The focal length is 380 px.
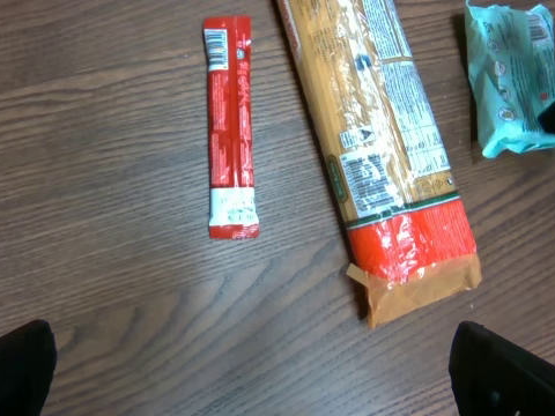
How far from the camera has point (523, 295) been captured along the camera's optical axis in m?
0.300

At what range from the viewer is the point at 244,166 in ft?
0.827

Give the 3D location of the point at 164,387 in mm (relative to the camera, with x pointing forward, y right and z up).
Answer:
(233, -72, -115)

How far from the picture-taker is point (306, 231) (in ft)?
0.874

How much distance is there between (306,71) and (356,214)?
104mm

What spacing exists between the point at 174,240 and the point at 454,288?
0.641 ft

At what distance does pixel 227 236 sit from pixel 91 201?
0.299 feet

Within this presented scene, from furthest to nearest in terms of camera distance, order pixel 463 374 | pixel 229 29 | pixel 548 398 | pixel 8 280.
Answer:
1. pixel 229 29
2. pixel 8 280
3. pixel 463 374
4. pixel 548 398

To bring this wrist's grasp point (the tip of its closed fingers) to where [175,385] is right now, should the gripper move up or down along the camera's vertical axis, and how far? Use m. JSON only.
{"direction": "down", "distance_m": 0.080}

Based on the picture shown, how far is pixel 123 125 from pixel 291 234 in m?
0.137

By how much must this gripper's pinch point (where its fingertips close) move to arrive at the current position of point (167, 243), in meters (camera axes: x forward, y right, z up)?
(0.148, -0.065, 0.011)

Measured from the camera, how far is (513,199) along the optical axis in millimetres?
309

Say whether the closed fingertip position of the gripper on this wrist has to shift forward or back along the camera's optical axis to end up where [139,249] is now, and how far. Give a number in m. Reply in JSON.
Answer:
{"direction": "forward", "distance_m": 0.144}

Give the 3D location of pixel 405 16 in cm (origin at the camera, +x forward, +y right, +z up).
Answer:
(30.7, 10.1, 15.3)

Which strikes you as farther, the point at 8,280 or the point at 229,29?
the point at 229,29

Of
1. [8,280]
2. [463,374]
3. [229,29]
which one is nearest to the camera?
[463,374]

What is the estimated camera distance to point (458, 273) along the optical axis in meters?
0.262

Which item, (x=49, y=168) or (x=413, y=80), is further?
(x=413, y=80)

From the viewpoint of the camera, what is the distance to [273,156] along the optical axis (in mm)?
267

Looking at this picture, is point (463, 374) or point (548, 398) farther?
point (463, 374)

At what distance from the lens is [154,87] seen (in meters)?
0.253

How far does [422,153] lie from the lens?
25.7cm

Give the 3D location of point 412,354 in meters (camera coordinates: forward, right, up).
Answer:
(0.274, 0.095, -0.104)

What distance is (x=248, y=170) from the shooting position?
0.253 m

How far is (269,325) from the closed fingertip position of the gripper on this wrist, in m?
0.164

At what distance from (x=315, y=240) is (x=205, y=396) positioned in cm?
12.6

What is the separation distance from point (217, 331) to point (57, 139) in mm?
164
